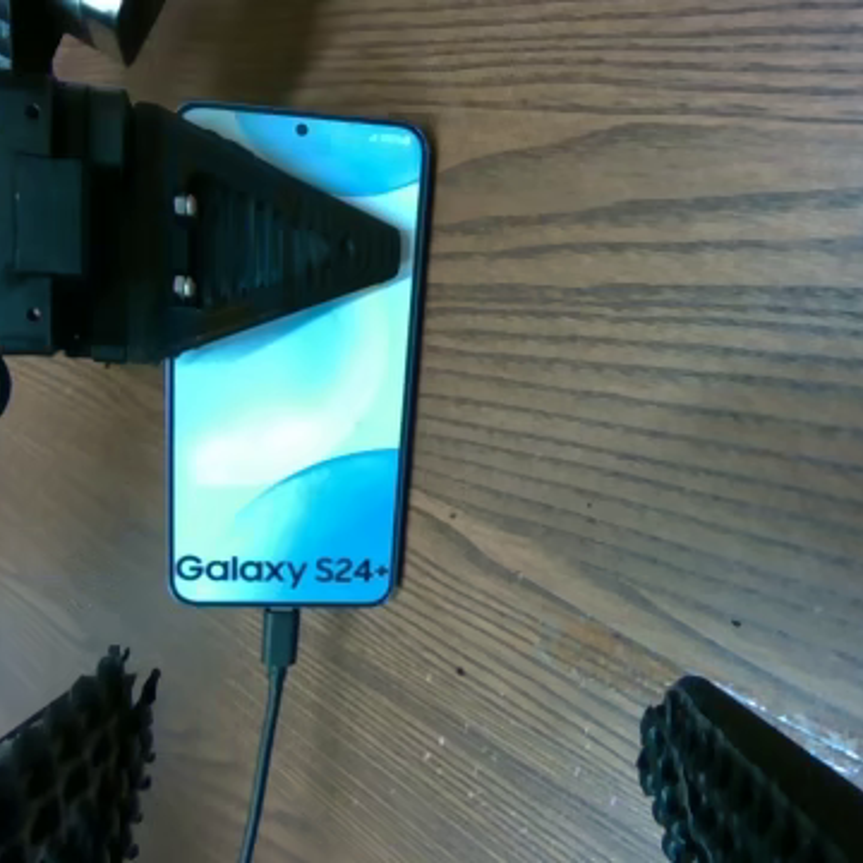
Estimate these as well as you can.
Compared with the jaws, is the phone on the left or the right?
A: left B: right
A
find the forward offset of the phone from the fingertips along the gripper's pointing direction
A: 7.1 cm B: 15.4 cm
B
